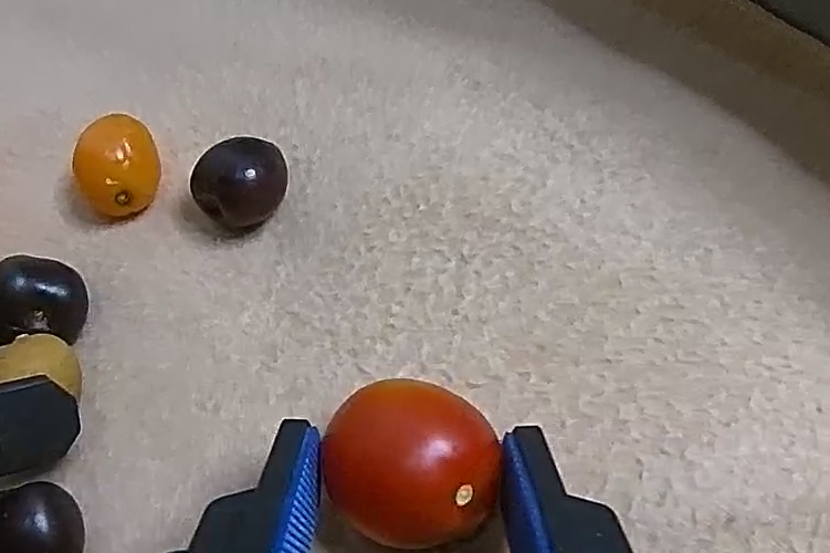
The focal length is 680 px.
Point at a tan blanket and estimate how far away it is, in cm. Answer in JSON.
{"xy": [618, 192], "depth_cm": 15.8}
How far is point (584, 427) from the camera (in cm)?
13.2
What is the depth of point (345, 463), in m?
0.11
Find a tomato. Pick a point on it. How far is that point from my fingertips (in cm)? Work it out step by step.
Where the fingertips would meet: at (407, 459), depth ≈ 12.9 cm
Tomato: at (410, 462), depth ≈ 10.8 cm
Forward = object depth − fingertip depth = 10.8 − 12.9 = -2.1 cm
Right of the fingertips ≈ 0.0 cm
Down from the fingertips ≈ -0.6 cm
Straight-line distance = √(forward² + right² + down²) = √((-2.1)² + 0.0² + (-0.6)²) = 2.2 cm
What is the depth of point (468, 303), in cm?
14.9
